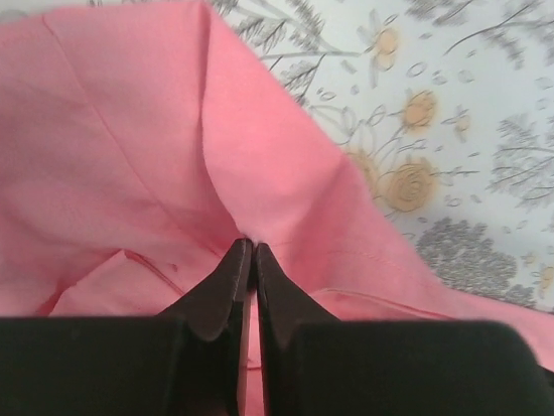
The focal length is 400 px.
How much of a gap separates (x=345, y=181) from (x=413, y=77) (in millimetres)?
64

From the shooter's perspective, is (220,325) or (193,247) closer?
(220,325)

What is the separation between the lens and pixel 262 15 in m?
0.158

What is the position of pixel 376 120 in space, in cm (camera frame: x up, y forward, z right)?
(4.2, 19.2, 4.7)

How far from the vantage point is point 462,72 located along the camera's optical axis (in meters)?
0.202

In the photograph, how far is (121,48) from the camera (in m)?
0.137

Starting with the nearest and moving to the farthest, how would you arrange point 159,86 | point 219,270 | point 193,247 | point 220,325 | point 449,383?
1. point 449,383
2. point 220,325
3. point 219,270
4. point 159,86
5. point 193,247

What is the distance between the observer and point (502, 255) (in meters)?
0.253

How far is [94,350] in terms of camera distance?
1.26 inches

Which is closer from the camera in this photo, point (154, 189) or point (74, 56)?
point (74, 56)

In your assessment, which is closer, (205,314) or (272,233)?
(205,314)

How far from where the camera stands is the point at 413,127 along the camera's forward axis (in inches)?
7.90

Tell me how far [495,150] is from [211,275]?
190 mm

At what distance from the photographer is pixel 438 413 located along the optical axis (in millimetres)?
30

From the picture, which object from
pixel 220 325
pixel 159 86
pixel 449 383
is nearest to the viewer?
pixel 449 383

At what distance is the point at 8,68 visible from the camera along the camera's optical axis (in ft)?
0.395

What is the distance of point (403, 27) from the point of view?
183 mm

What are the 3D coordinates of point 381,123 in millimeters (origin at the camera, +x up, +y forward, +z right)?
(41, 193, 50)

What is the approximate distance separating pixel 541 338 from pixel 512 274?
6.1 cm

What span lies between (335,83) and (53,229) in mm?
132

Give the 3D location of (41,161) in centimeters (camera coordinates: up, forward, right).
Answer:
(1.7, 13.5, -8.4)
